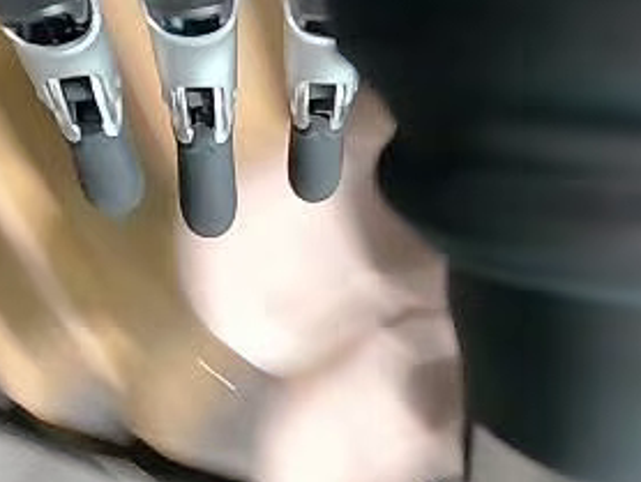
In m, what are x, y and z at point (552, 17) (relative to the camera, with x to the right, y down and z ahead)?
(0.020, -0.019, 0.065)

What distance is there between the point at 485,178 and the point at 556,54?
15 millimetres

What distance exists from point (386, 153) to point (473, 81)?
0.019 m

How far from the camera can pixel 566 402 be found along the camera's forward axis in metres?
0.088

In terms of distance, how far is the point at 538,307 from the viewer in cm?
8.3

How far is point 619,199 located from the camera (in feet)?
0.235

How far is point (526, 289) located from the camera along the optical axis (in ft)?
0.269

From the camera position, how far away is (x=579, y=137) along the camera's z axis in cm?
7.0

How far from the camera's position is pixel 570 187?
73mm

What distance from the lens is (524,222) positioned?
0.076 meters

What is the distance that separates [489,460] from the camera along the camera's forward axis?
0.103 m

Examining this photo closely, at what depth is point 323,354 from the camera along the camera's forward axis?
13.58 inches

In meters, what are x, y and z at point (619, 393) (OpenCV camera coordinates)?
(0.035, 0.018, 0.085)

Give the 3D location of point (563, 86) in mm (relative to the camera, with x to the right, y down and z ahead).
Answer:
(22, -14, 68)
